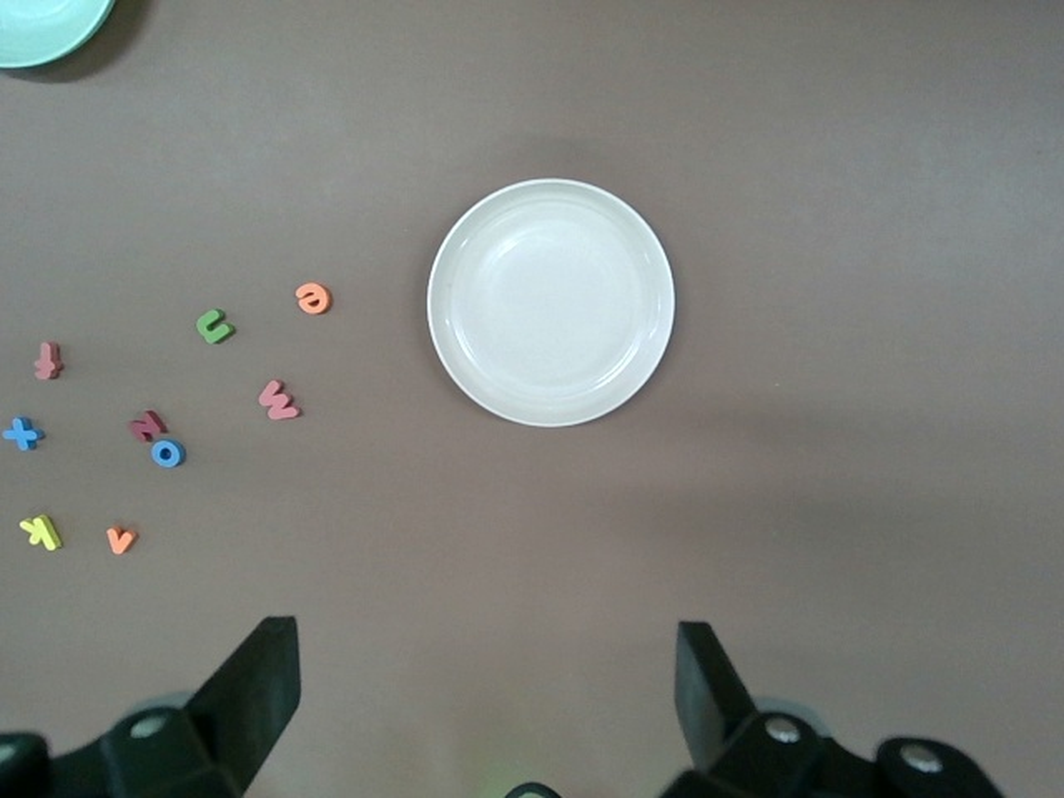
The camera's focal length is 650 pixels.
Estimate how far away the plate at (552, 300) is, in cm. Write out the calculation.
True span: about 19.9 cm
Edge pixels: (551, 180), (551, 426)
Span in pixels = 426 - 180 = 246 px
Distance from the camera = focal length * true span / span in pixels = 650 * 19.9 / 246 = 52.6 cm
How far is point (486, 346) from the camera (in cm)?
54.5
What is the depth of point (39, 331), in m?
0.558
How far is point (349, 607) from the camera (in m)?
0.610
